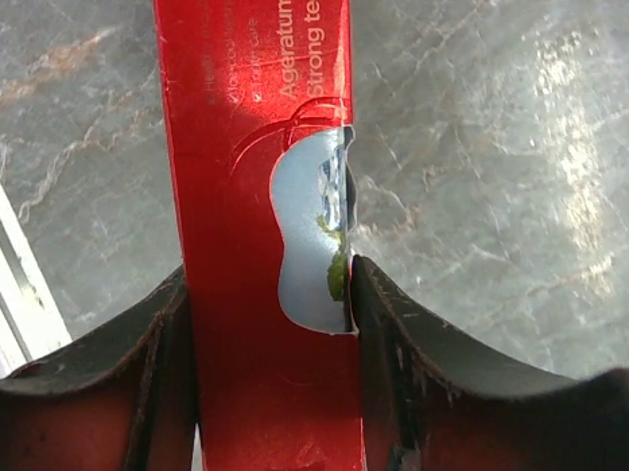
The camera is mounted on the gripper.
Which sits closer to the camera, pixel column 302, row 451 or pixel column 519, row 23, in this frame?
pixel column 302, row 451
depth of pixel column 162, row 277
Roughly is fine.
0.22 m
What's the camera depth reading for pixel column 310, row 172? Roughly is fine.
0.12 m
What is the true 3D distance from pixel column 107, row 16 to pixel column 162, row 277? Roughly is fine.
0.11 m
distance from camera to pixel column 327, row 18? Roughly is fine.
0.11 m
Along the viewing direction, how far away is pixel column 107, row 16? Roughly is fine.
0.19 m
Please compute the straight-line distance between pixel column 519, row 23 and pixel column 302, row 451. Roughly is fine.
0.16 m
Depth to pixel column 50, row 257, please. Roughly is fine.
0.22 m
